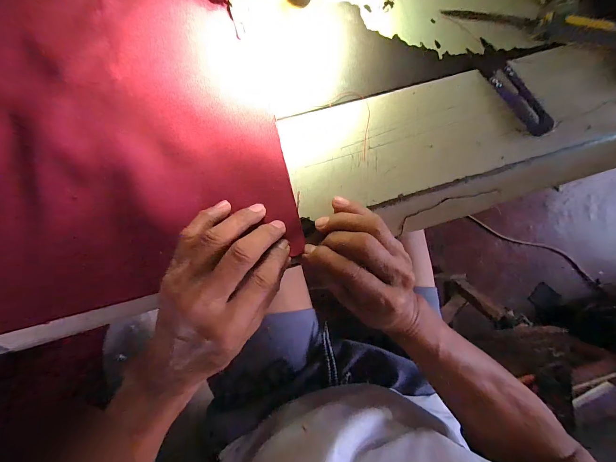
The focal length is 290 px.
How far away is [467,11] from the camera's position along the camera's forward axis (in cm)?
25.1

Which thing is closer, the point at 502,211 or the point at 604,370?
the point at 604,370

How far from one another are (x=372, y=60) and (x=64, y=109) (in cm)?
25.1

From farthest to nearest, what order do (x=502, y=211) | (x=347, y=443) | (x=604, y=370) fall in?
(x=502, y=211), (x=604, y=370), (x=347, y=443)

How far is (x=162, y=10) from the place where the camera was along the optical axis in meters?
0.239

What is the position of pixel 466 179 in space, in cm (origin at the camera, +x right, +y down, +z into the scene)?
(14.4, -4.7, 25.6)

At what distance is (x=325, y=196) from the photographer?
0.812 feet

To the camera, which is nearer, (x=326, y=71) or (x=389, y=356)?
(x=326, y=71)

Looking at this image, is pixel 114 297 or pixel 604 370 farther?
pixel 604 370

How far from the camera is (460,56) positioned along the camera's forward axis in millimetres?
256

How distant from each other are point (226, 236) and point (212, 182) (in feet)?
0.189

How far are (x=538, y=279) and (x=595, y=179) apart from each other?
0.419 m

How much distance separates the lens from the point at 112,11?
23.5 cm

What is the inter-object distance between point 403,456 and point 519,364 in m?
0.500

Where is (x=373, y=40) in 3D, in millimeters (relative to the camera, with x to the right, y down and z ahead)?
(58, -168, 251)

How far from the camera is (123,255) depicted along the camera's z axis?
0.800 feet

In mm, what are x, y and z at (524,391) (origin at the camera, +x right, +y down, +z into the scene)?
(217, 161, 283)

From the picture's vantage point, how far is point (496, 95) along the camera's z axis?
251 mm

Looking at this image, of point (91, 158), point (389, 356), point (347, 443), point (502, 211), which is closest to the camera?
point (91, 158)

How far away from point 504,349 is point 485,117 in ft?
1.995

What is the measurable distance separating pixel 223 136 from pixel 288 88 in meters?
0.069

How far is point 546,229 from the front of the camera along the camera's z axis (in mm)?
1079

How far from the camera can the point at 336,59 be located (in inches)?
9.87
